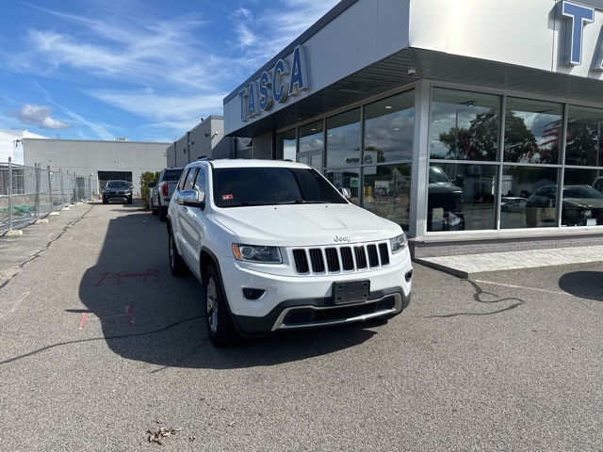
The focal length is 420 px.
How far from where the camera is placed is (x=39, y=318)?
4.88 metres

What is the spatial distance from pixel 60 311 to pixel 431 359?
170 inches

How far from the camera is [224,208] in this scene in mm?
4531

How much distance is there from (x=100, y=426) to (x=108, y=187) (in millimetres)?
27957

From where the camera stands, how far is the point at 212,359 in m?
3.83

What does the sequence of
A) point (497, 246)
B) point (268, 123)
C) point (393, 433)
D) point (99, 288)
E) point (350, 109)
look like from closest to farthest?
point (393, 433) < point (99, 288) < point (497, 246) < point (350, 109) < point (268, 123)

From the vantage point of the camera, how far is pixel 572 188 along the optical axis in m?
10.6

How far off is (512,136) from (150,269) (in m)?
8.20

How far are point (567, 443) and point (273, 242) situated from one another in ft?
8.02

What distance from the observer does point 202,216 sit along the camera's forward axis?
4.69 m

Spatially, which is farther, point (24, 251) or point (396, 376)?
point (24, 251)

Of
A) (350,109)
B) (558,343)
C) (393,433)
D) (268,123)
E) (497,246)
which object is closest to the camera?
(393,433)

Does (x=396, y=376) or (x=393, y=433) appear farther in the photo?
(x=396, y=376)

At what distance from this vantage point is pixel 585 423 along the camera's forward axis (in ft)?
9.49

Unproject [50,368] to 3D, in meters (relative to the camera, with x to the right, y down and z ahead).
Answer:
(-2.15, 1.22, 3.64)

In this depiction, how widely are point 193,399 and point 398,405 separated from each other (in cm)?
151

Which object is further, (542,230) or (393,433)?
(542,230)

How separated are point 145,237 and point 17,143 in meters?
45.7

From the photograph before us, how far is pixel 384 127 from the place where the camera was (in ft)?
32.4

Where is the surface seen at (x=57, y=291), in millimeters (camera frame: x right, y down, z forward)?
(-3485, 937, 6074)

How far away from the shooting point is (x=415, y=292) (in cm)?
613

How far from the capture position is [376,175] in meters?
10.2

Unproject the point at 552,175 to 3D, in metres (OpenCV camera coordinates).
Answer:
(6.10, -1.22, 10.31)
